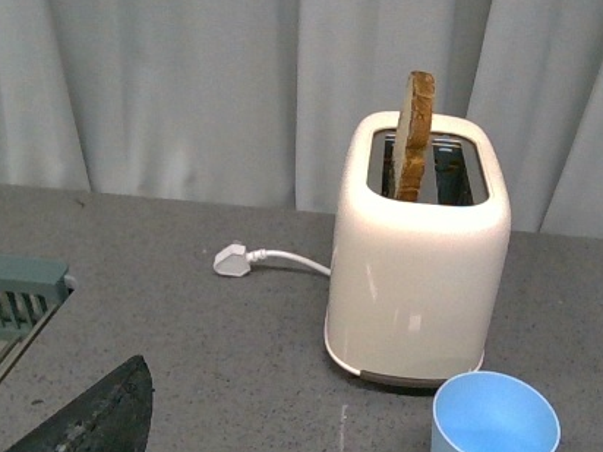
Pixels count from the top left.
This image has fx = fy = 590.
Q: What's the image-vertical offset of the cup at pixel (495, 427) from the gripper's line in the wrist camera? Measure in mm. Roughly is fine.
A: Down by 231 millimeters
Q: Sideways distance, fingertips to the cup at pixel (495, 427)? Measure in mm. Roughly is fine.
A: Right by 103 millimeters
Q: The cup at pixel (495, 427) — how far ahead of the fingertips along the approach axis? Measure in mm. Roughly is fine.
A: Approx. 223 millimeters
